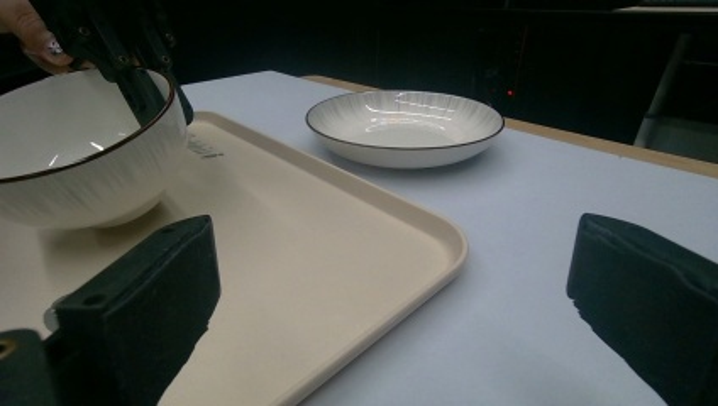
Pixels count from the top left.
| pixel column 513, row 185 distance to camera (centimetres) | 28.6 |
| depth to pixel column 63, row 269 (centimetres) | 20.1 |
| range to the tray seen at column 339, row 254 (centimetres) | 21.0 |
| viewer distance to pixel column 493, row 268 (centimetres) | 20.2 |
